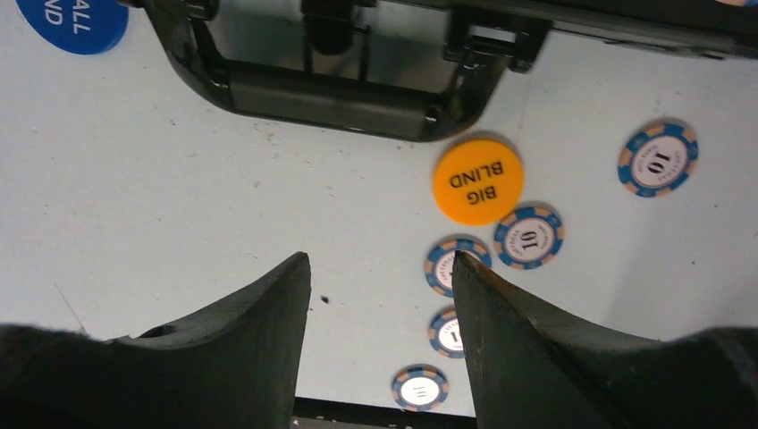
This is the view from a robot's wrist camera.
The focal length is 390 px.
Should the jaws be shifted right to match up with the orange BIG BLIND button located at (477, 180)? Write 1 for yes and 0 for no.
1

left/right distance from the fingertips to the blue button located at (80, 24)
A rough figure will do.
Looks like 14 centimetres to the left.

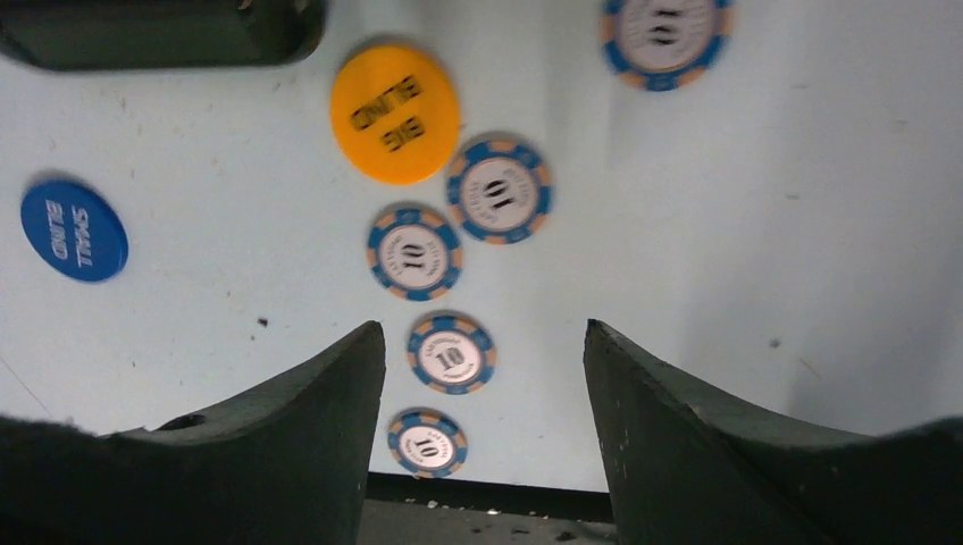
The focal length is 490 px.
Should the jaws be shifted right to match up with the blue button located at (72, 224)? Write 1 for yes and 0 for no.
0

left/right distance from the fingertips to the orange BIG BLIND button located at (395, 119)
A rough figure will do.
Looks like 3 centimetres to the left.

